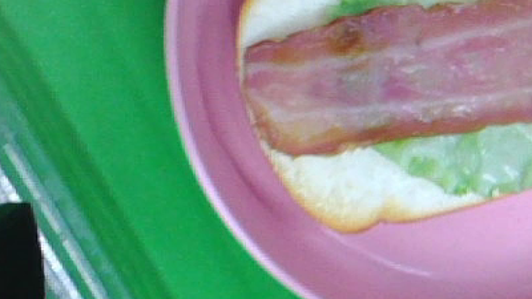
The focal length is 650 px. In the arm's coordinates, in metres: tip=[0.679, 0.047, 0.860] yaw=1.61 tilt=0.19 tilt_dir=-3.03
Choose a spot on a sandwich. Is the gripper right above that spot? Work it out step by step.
Sandwich: pixel (471, 48)
Spot straight below the gripper: (300, 115)
Gap right in the picture: about 0.056 m
Gap up in the picture: about 0.024 m
Picture right, in the arm's axes = (cos(yaw), sin(yaw)) = (cos(1.61), sin(1.61)) = (-0.039, 0.999)
Picture up, in the arm's axes = (-sin(yaw), cos(yaw)) = (-0.999, -0.039)
Move = gap right * picture right + gap up * picture up = 0.056 * (-0.039, 0.999) + 0.024 * (-0.999, -0.039) = (-0.026, 0.055) m
Goal = tip + move = (0.679, 0.047) + (-0.026, 0.055) = (0.653, 0.102) m
Length of the move = sqrt((-0.026)^2 + 0.055^2) = 0.061 m
Lined up (within 0.02 m)? 0.061 >= 0.02, so no
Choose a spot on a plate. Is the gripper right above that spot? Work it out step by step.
Plate: pixel (462, 281)
Spot straight below the gripper: (300, 115)
Gap right in the picture: about 0.062 m
Gap up in the picture: about -0.066 m
Picture right, in the arm's axes = (cos(yaw), sin(yaw)) = (cos(1.61), sin(1.61)) = (-0.039, 0.999)
Picture up, in the arm's axes = (-sin(yaw), cos(yaw)) = (-0.999, -0.039)
Move = gap right * picture right + gap up * picture up = 0.062 * (-0.039, 0.999) + (-0.066) * (-0.999, -0.039) = (0.064, 0.065) m
Goal = tip + move = (0.679, 0.047) + (0.064, 0.065) = (0.743, 0.112) m
Length of the move = sqrt(0.064^2 + 0.065^2) = 0.091 m
Lined up (within 0.02 m)? 0.091 >= 0.02, so no
